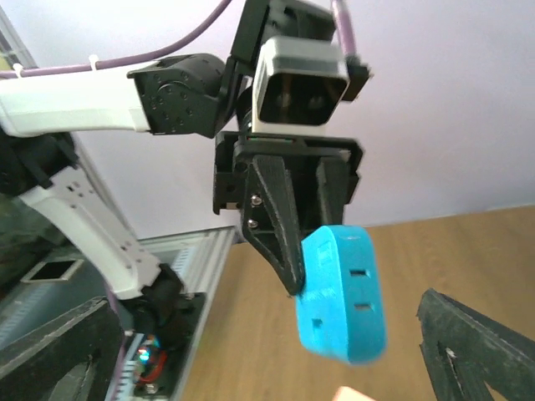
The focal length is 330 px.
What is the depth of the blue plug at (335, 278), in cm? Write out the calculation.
Real size ≈ 5.2 cm
Edges: (329, 226), (346, 361)
Size in pixels = √((346 − 329)² + (361 − 226)²) = 136 px
Depth = focal length × real size / size in pixels = 330 × 5.2 / 136 = 12.6 cm
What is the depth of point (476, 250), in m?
0.565
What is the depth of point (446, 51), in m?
0.545
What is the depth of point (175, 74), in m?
0.266
